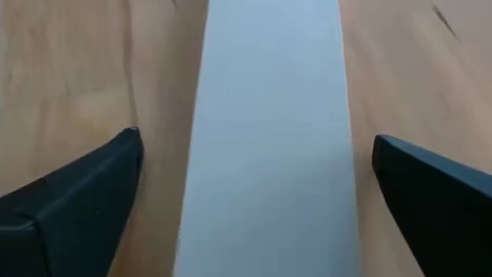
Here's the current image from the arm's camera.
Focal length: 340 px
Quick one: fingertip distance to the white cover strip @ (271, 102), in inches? Approx. 0.6 in.
